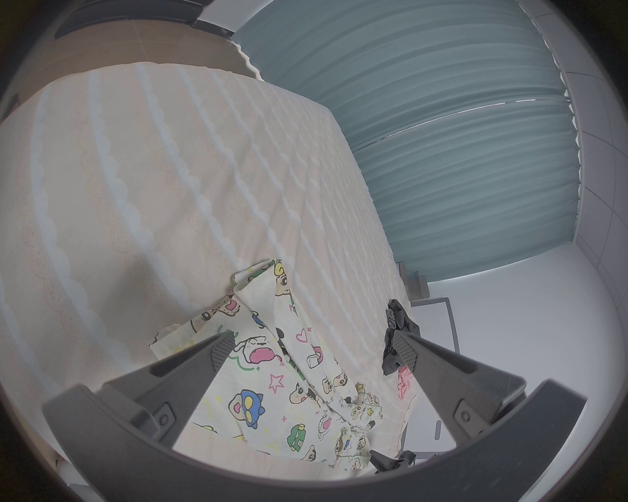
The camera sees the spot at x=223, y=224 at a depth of nineteen centimetres.
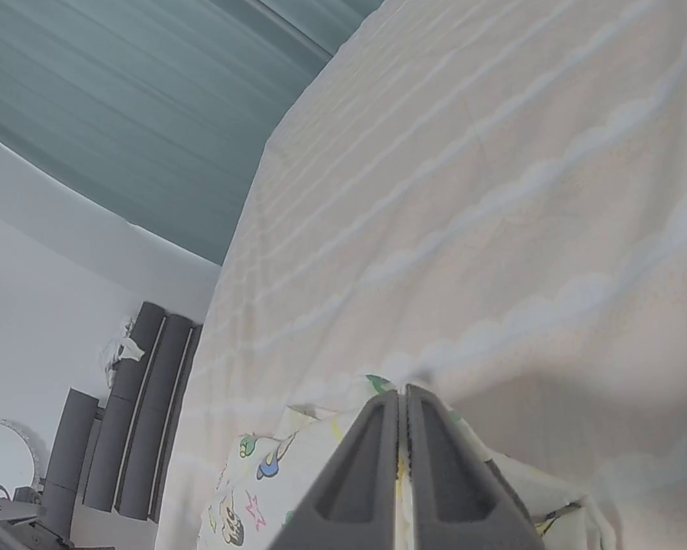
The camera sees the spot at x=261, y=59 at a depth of one hundred twenty-seven centimetres.
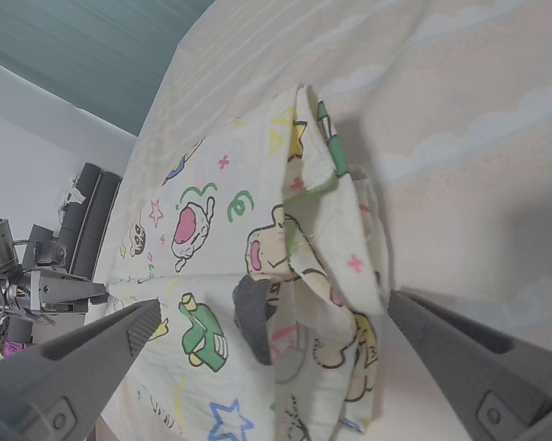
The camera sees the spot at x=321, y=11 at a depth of twenty centimetres.
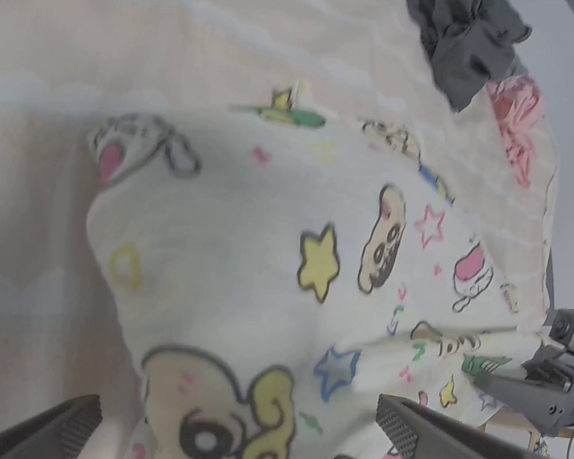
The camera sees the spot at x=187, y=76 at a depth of twelve centimetres.
